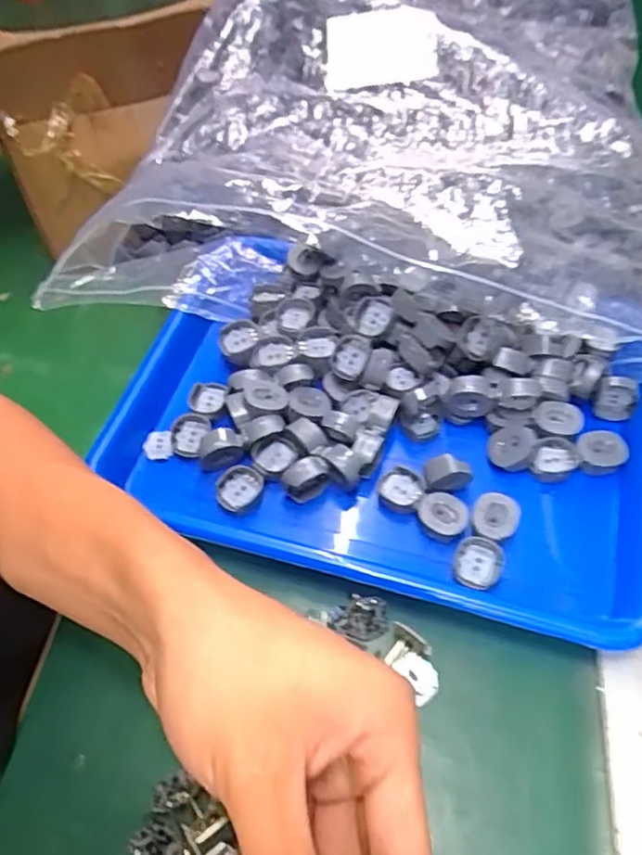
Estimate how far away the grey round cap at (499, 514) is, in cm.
37.4
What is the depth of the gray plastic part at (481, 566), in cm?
36.4
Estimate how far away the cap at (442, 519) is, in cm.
37.8
